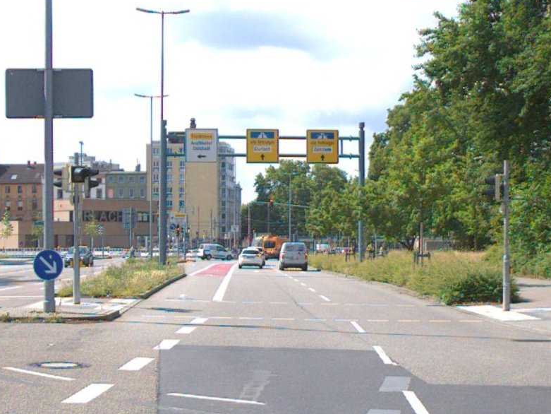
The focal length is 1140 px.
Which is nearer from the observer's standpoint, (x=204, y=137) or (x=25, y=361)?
(x=25, y=361)

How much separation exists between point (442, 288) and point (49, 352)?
1791 cm

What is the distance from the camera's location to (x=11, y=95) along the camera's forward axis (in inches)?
905

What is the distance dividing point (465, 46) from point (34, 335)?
34.3 metres

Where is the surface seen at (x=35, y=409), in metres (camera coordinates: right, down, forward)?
(-2.15, 1.72, 10.15)

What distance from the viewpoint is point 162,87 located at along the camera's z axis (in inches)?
2199

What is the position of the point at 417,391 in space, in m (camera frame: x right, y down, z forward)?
(1.48, 1.83, 11.83)

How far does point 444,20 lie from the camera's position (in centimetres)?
5163

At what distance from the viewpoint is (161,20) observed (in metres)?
55.8

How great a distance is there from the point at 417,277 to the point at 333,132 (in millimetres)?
26995

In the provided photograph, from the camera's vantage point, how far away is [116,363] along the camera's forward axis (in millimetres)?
14145

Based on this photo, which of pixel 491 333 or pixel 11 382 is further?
pixel 491 333

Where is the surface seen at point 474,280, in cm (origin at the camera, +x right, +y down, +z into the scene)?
(541, 191, 3090)

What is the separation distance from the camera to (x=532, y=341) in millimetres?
18856

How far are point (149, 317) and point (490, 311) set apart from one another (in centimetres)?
807

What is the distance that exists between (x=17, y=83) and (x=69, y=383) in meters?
12.2

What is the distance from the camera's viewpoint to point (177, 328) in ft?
65.8

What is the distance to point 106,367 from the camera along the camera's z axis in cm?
1369

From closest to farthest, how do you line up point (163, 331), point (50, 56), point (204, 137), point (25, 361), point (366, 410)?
point (366, 410) < point (25, 361) < point (163, 331) < point (50, 56) < point (204, 137)

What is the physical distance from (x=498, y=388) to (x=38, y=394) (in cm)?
477

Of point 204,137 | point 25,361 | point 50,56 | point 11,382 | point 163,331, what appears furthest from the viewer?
point 204,137

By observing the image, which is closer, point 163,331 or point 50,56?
point 163,331

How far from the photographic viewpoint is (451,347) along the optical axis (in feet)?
56.9
